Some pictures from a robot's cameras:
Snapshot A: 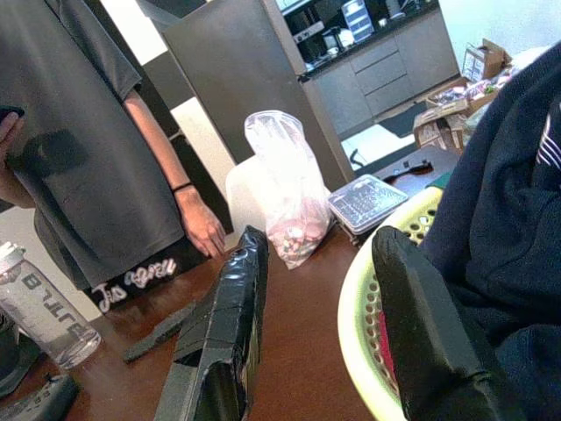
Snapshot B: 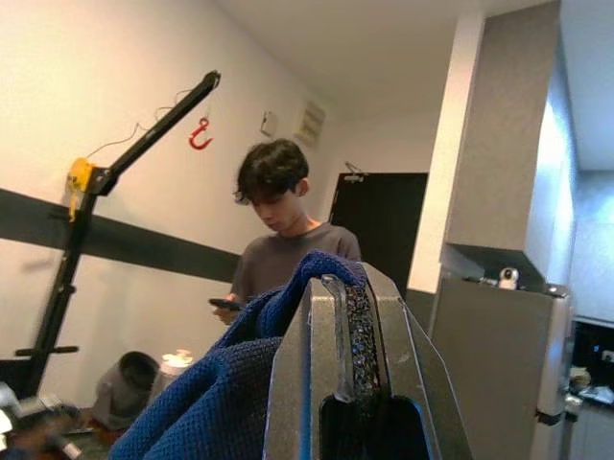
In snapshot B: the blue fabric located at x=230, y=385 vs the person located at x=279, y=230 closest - the blue fabric
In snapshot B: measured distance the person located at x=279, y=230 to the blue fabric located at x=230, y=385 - 0.97 metres
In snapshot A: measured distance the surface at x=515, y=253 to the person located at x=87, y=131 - 0.76 metres
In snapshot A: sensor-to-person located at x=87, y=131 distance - 0.71 metres
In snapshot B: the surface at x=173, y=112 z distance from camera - 1.20 metres
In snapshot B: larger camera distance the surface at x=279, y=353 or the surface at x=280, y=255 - the surface at x=280, y=255
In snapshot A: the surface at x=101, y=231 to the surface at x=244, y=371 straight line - 0.75 metres
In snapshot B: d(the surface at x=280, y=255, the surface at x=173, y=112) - 0.57 metres
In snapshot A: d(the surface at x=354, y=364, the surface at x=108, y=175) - 0.67 metres
